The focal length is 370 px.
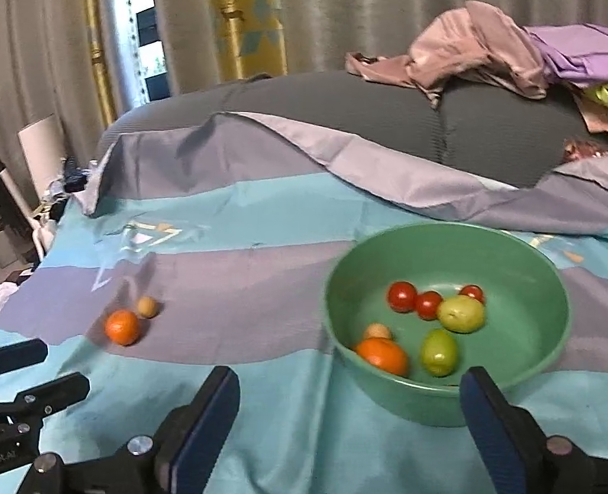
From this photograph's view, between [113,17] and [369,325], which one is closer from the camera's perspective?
[369,325]

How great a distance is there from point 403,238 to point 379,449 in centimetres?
20.2

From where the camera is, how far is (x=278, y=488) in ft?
0.648

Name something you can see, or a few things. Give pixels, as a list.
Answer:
- window (138, 10)

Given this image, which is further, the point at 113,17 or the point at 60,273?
the point at 113,17

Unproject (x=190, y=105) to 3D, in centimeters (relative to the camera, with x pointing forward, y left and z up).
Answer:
(69.5, 24.3, 29.5)

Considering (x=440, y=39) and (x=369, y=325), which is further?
(x=440, y=39)

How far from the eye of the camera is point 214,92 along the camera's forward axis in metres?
0.709

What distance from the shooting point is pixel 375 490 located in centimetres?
20.5

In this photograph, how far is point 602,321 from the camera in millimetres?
285

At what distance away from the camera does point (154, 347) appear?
37.3 cm

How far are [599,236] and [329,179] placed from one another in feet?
1.468

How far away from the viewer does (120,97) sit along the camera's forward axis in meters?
1.031

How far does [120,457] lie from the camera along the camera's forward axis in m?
0.068

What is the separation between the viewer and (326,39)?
943mm

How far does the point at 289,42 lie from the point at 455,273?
946 mm

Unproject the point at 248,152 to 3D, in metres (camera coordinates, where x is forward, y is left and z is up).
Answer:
(0.656, 0.105, 0.176)

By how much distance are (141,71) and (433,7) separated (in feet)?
3.189
